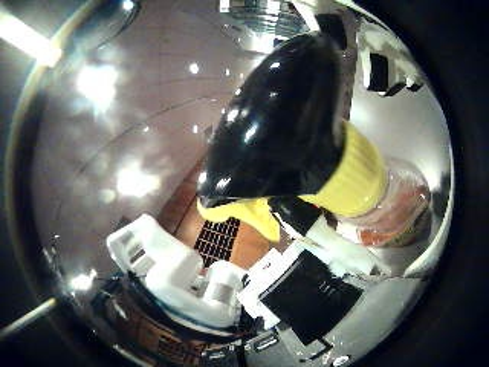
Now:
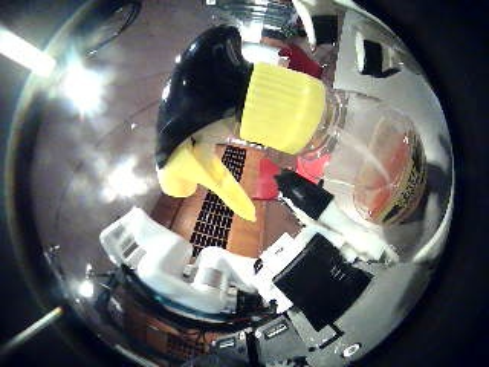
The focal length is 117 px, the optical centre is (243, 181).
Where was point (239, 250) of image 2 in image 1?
[241, 261]
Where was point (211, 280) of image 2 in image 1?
[221, 295]
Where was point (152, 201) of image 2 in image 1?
[159, 205]
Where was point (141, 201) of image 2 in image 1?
[148, 204]
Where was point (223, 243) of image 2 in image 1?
[227, 253]
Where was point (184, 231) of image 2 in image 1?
[189, 238]
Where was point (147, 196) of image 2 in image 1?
[154, 200]
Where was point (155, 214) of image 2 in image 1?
[161, 220]
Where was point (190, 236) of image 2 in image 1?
[194, 242]
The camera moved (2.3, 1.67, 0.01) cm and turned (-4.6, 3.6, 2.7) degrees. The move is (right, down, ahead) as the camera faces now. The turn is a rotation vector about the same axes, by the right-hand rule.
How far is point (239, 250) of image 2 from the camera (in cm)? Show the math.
Same point in image 1: (241, 261)
Lens distortion: too large to triangulate
Depth ≈ 249.8 cm
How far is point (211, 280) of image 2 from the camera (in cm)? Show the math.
Same point in image 1: (221, 295)
Lens distortion: too large to triangulate
Depth ≈ 18.8 cm
